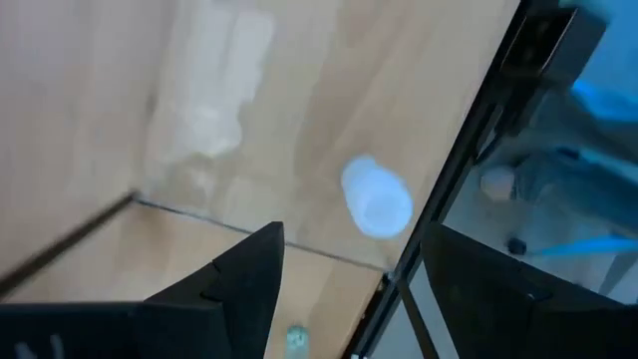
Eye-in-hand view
Depth-wise, of the spot at pixel x=548, y=267 and the spot at pixel x=273, y=343, the nearer is the spot at pixel x=273, y=343.
Depth-wise, of the spot at pixel x=146, y=282 and the spot at pixel x=285, y=197, the nearer is the spot at pixel x=285, y=197.
Depth-wise, of the spot at pixel x=366, y=152 and the spot at pixel x=332, y=282, the nearer is the spot at pixel x=366, y=152.
The spot at pixel x=478, y=23 and the spot at pixel x=332, y=282 are 23.8 centimetres apart.
The spot at pixel x=478, y=23 appears at a camera distance of 20.0 centimetres.
A straight line from the spot at pixel x=273, y=343 to the spot at pixel x=366, y=152 would be 22.9 centimetres long.
